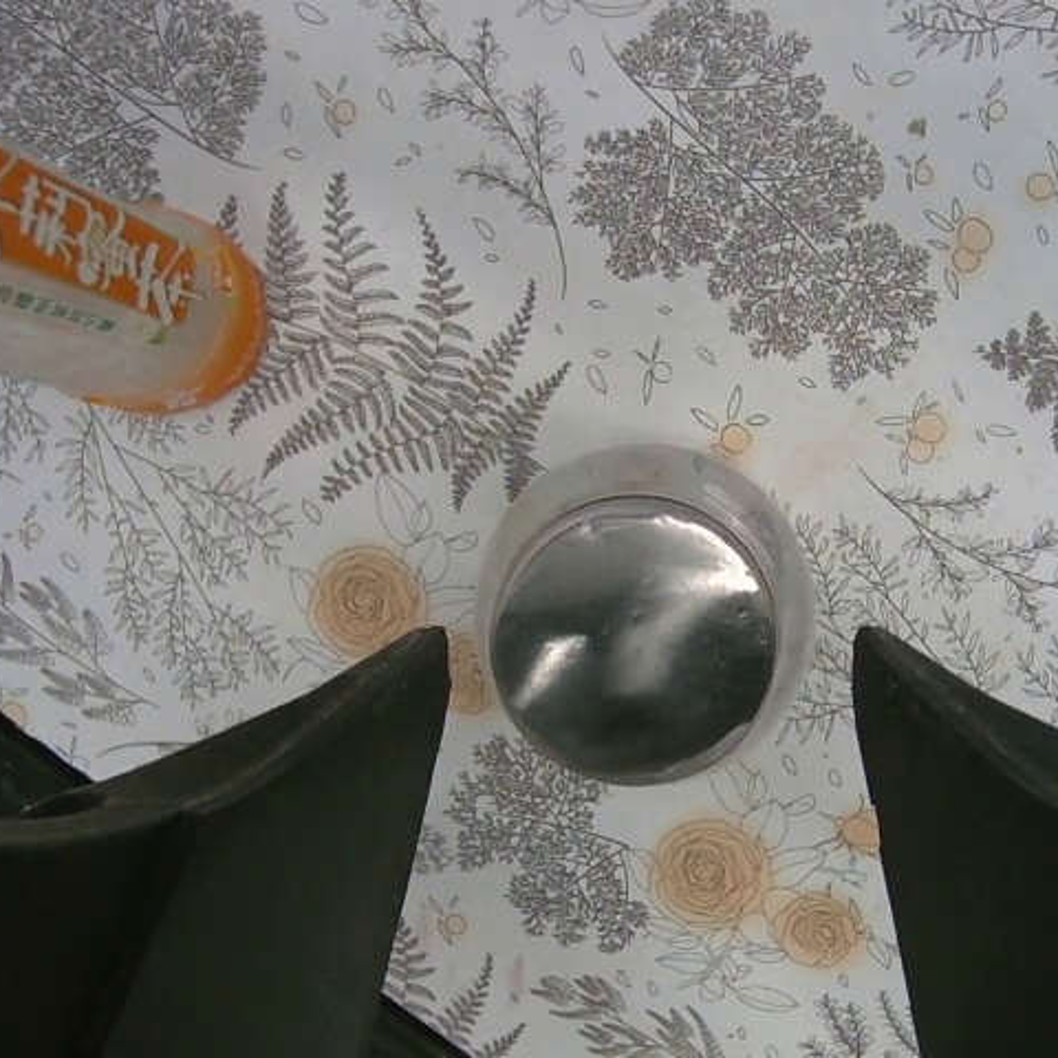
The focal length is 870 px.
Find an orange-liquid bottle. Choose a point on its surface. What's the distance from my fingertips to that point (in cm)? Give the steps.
Where the fingertips would meet: pixel (647, 650), depth: about 14.9 cm
Orange-liquid bottle: pixel (128, 307), depth: about 20.8 cm
Forward = object depth - fingertip depth = 20.8 - 14.9 = 5.9 cm
Right of the fingertips: about -12.7 cm
Down from the fingertips: about -7.5 cm
Total distance = sqrt(forward^2 + right^2 + down^2) = sqrt(5.9^2 + (-12.7)^2 + (-7.5)^2) = 15.9 cm
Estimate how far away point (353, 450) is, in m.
0.286
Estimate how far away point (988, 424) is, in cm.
27.1
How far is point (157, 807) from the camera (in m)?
0.073
